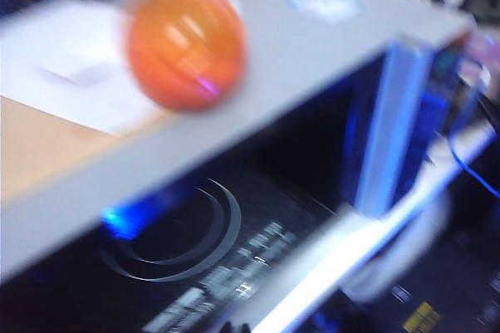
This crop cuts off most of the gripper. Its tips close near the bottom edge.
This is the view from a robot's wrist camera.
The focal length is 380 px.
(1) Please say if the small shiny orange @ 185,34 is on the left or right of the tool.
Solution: left
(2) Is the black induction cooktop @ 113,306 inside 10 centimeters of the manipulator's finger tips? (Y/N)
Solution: N
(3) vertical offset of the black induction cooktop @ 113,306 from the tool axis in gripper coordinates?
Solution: down: 22.2 centimeters
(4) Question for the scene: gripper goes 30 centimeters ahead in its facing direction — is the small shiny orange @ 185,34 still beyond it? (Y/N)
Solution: N
